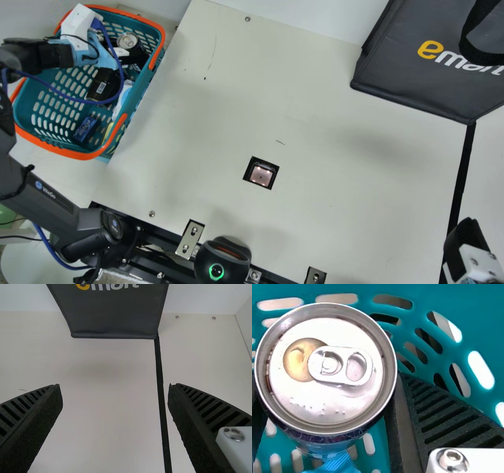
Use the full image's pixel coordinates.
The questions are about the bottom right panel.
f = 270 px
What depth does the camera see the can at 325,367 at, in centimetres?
10.4 centimetres
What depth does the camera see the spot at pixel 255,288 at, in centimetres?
13.2 centimetres
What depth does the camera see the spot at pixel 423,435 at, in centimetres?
9.0 centimetres
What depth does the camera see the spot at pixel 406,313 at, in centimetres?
17.4 centimetres
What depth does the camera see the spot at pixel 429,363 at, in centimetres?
19.0 centimetres
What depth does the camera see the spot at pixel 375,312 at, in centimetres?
17.6 centimetres
